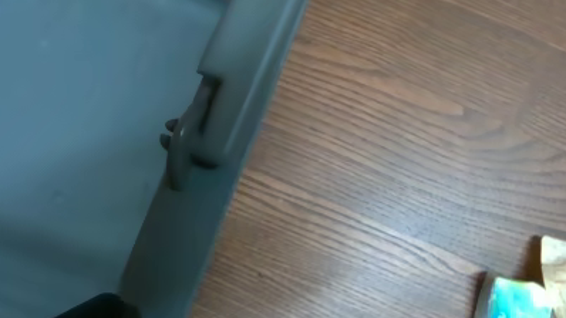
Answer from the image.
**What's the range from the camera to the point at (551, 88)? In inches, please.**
I'd estimate 15.2 in.

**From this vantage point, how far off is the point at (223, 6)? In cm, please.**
Its depth is about 37.0 cm.

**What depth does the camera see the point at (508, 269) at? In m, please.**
Maybe 0.365 m.

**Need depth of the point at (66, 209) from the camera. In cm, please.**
About 35.7 cm.

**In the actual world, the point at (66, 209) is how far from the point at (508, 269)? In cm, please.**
34.8 cm

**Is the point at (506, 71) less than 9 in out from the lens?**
no

